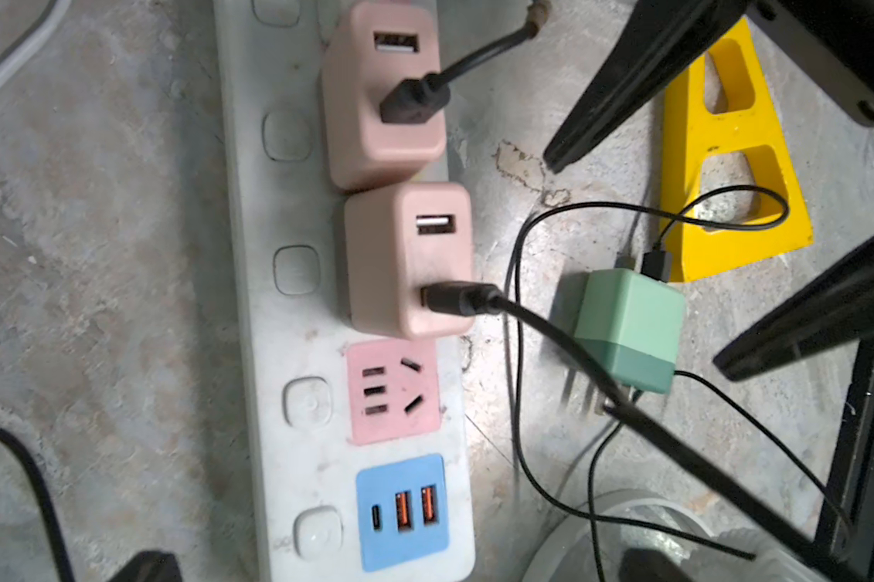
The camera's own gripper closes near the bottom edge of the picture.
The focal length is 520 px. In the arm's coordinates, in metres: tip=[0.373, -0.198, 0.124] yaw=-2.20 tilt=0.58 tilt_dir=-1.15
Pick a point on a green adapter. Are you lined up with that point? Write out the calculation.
Green adapter: pixel (625, 324)
Spot straight below the gripper: (323, 447)
Offset right in the picture ≈ 0.136 m
Offset up in the picture ≈ 0.036 m
Picture right, in the arm's axes = (cos(yaw), sin(yaw)) = (cos(-2.20), sin(-2.20)) = (-0.589, -0.808)
Picture up, in the arm's axes = (-sin(yaw), cos(yaw)) = (0.808, -0.589)
Move = offset right × picture right + offset up × picture up = 0.136 × (-0.589, -0.808) + 0.036 × (0.808, -0.589) = (-0.051, -0.131) m
Target = tip + move = (0.373, -0.198) + (-0.051, -0.131) = (0.322, -0.329) m
Distance to move = √((-0.051)² + (-0.131)²) = 0.141 m
Lined up (within 0.02 m)? 0.141 ≥ 0.02, so no
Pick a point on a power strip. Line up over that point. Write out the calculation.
Power strip: pixel (246, 308)
Spot straight below the gripper: (323, 447)
Offset right in the picture ≈ -0.025 m
Offset up in the picture ≈ 0.044 m
Picture right, in the arm's axes = (cos(yaw), sin(yaw)) = (cos(-2.20), sin(-2.20)) = (-0.589, -0.808)
Picture up, in the arm's axes = (-sin(yaw), cos(yaw)) = (0.808, -0.589)
Move = offset right × picture right + offset up × picture up = -0.025 × (-0.589, -0.808) + 0.044 × (0.808, -0.589) = (0.050, -0.006) m
Target = tip + move = (0.373, -0.198) + (0.050, -0.006) = (0.423, -0.204) m
Distance to move = √(0.050² + (-0.006)²) = 0.050 m
Lined up before the move (within 0.02 m)? 0.050 ≥ 0.02, so no
